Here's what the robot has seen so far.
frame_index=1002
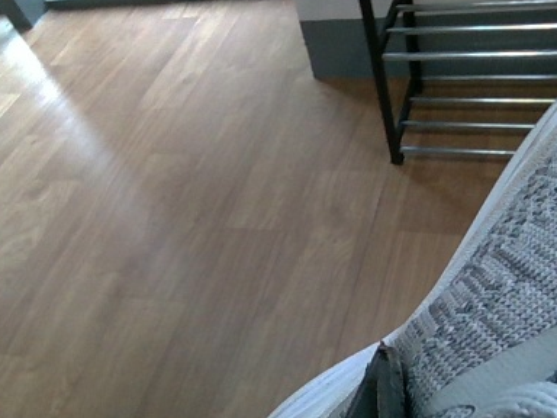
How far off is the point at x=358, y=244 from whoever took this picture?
73.7 cm.
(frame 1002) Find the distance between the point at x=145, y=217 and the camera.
91.5 cm.
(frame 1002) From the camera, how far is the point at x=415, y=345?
9.0 cm.
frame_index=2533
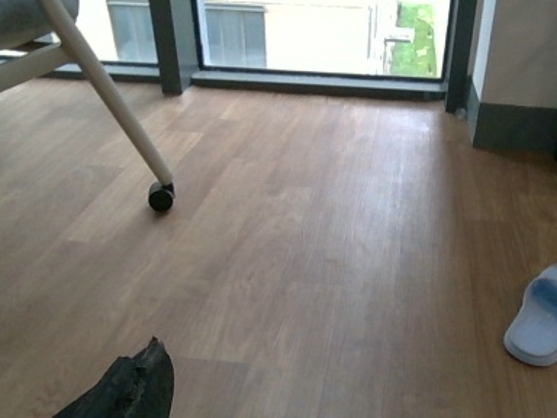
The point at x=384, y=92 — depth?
176.6 cm.
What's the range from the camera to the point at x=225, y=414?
72.1 cm.
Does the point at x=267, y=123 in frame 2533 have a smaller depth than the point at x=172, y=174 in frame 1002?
No.
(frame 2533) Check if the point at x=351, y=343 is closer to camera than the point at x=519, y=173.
Yes.
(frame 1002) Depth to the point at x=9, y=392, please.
76.6 cm.
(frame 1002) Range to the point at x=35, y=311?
85.3 cm.
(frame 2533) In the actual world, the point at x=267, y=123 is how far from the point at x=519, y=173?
67.7 cm.
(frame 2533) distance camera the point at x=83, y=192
125.7 cm.
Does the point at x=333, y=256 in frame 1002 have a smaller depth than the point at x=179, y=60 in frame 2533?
Yes.
